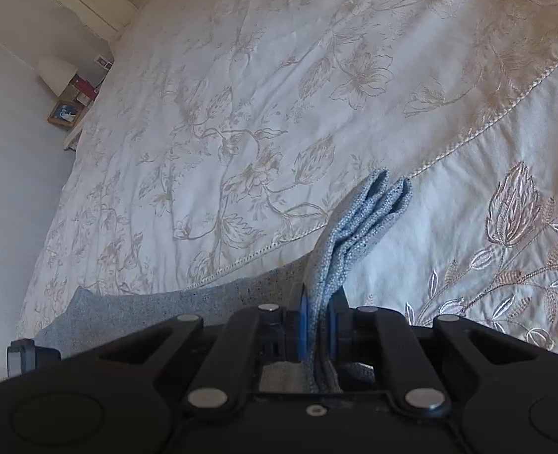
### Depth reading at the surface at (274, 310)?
10.2 cm or so.

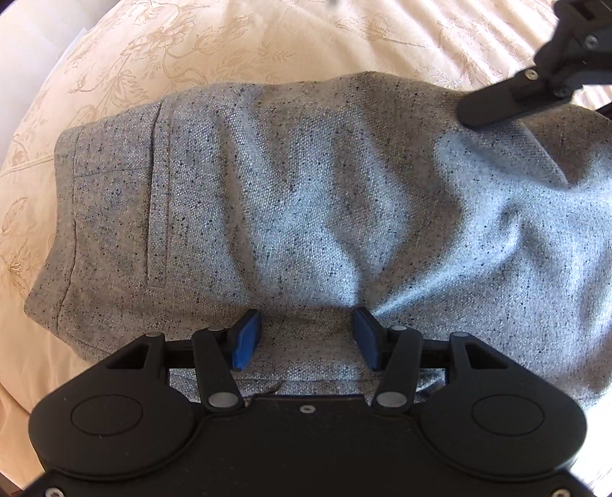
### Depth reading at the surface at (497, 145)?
10.4 cm or so.

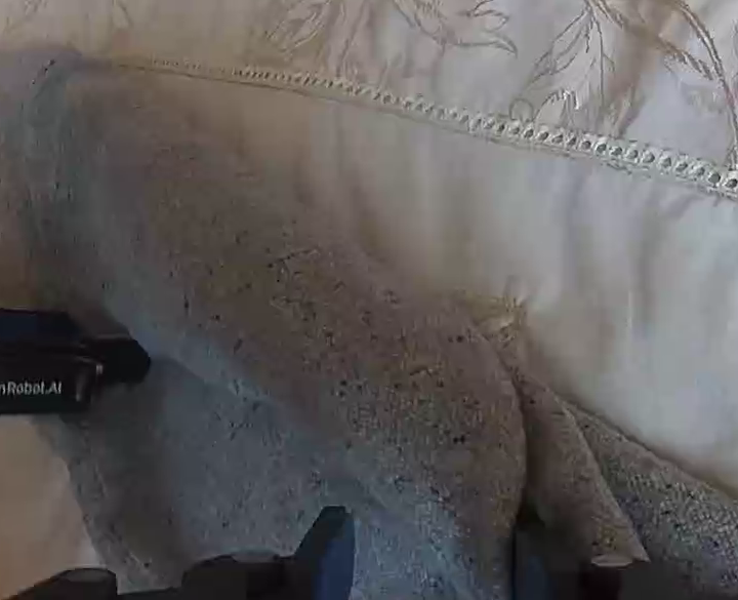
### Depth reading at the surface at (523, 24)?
17.4 cm or so.

